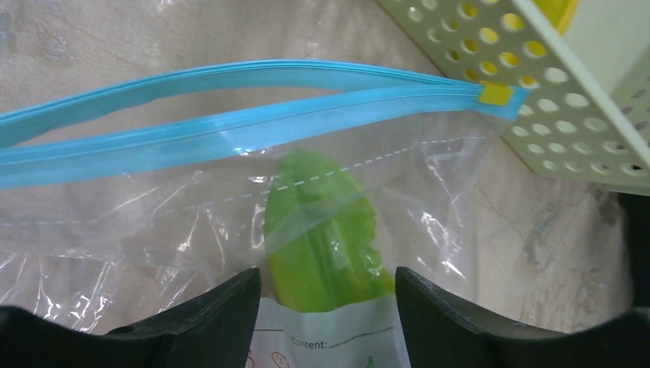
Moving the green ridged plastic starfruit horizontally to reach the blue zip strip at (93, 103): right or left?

left

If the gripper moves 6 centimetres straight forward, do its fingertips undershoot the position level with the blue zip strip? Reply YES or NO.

NO

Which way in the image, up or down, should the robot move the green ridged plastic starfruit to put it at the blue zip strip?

up

